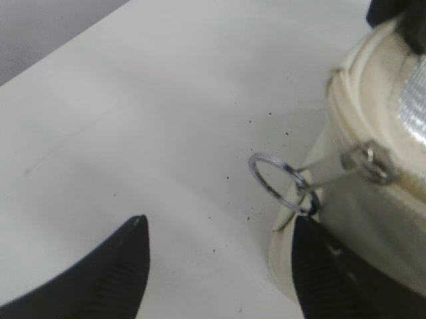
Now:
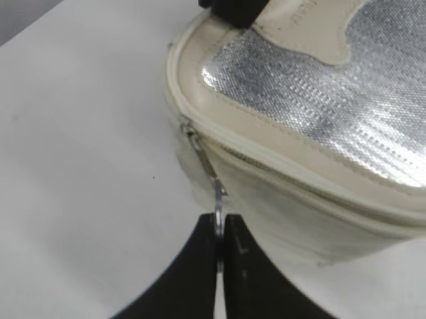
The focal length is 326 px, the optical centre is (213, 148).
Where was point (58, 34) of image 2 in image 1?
[85, 67]
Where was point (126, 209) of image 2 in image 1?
[185, 291]
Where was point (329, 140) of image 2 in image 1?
out of view
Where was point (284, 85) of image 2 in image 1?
out of view
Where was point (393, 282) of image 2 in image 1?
out of view
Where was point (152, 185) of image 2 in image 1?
[215, 256]
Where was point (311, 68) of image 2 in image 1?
out of view
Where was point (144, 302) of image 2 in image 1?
on the gripper
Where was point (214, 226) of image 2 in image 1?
on the gripper
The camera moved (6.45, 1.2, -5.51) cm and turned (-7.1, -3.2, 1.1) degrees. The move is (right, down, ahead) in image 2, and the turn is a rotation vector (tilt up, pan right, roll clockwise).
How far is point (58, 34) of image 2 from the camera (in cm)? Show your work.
In image 1: (85, 67)
Lens distortion: small
With the camera's turn undone = (85, 67) rotated by (7.1, 3.2, -1.1) degrees = (99, 27)
Disparity in x = 99 - 58 = 41 px
Pixels from centre = 99 - 213 = -114 px
Depth = (focal length × move right - pixels from centre × move ahead) / disparity = (326 × 6.45 - (-114) × (-5.51)) / 41 = (2102.7 - 628.14) / 41 = 1474.56 / 41 = 36.0 cm
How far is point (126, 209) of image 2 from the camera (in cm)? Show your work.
In image 1: (185, 291)
Lens distortion: small
With the camera's turn undone = (185, 291) rotated by (7.1, 3.2, -1.1) degrees = (206, 245)
Disparity in x = 206 - 126 = 80 px
Pixels from centre = 206 - 213 = -7 px
Depth = (focal length × move right - pixels from centre × move ahead) / disparity = (326 × 6.45 - (-7) × (-5.51)) / 80 = (2102.7 - 38.57) / 80 = 2064.13 / 80 = 25.8 cm
